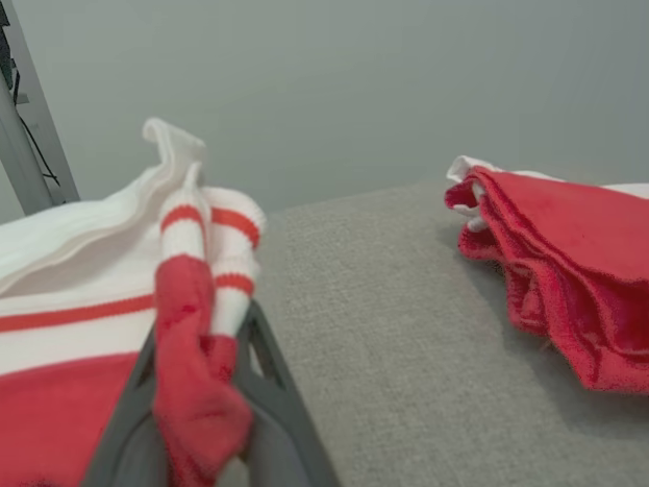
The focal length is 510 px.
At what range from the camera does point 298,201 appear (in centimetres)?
65.5

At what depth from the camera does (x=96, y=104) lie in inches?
21.12

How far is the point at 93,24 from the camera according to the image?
0.501 m

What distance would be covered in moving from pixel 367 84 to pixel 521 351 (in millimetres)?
449

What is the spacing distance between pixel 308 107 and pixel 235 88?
87 mm

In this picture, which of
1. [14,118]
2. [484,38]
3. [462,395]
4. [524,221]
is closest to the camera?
[462,395]

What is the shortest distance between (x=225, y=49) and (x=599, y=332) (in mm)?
473

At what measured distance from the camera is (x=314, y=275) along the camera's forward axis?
0.895 feet

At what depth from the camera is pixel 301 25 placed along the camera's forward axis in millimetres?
561

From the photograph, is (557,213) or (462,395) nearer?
(462,395)

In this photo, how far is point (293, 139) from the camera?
61.7cm

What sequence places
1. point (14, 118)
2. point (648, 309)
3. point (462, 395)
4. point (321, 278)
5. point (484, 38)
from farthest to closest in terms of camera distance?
point (484, 38) > point (14, 118) > point (321, 278) > point (462, 395) > point (648, 309)

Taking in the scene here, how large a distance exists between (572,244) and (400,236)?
0.354ft

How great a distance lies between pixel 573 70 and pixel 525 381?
0.562 m

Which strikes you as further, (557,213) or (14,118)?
(14,118)

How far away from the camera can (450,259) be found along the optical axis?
0.281 m

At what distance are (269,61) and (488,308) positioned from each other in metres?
0.416

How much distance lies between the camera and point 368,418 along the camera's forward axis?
192 mm

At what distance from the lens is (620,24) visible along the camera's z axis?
659mm

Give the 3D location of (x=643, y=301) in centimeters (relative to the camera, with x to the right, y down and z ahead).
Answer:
(9.7, 1.8, 17.8)

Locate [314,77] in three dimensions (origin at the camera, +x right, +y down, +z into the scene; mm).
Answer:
(-14, -183, 591)

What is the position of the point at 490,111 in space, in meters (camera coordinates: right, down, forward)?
(0.189, -0.155, 0.666)

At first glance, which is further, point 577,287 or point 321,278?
point 321,278
